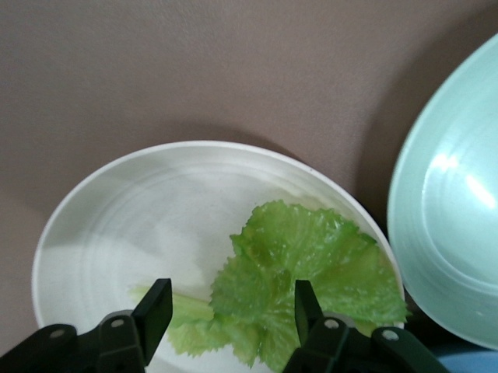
### From the beige-pink plate at x=141, y=210, is the gripper toward the right or left edge of the image?
right

### To back the gripper away from the lettuce along the image's horizontal axis, should it move left or right?
left

### To widen the gap from the lettuce, which vertical direction should the gripper move in the picture?
down

